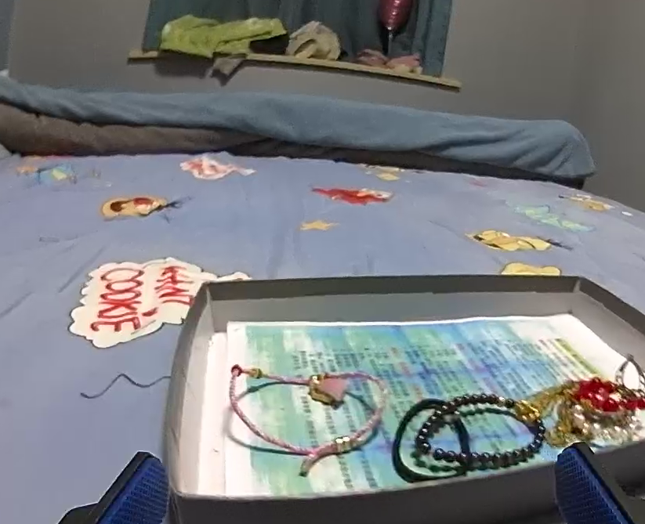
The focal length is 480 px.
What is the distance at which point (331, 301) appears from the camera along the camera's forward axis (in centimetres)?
32.5

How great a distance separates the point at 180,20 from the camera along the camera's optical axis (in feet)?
6.70

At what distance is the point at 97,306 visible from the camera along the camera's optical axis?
32.5cm

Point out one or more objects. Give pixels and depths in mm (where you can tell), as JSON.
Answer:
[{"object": "printed sheet", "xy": [441, 350], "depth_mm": 301}, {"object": "pink cord bracelet", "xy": [313, 412]}, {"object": "small black bead bracelet", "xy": [469, 436]}]

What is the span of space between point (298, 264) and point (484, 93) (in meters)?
2.27

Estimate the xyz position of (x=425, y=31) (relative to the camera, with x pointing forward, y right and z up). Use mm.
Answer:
(2325, 518, 1238)

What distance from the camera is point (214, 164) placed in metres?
0.92

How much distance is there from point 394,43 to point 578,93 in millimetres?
1117

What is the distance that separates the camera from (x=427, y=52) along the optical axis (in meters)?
2.29

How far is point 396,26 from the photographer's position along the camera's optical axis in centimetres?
262.5

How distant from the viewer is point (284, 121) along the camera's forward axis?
1.14 meters

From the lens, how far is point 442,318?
33.9cm

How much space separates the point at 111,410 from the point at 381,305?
0.19 metres

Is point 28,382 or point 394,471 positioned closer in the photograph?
point 394,471

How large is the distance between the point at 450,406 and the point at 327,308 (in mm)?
122

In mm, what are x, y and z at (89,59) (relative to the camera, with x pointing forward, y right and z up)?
(1963, -1107, 980)

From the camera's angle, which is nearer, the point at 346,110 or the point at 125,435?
the point at 125,435

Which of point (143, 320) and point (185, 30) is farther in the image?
point (185, 30)
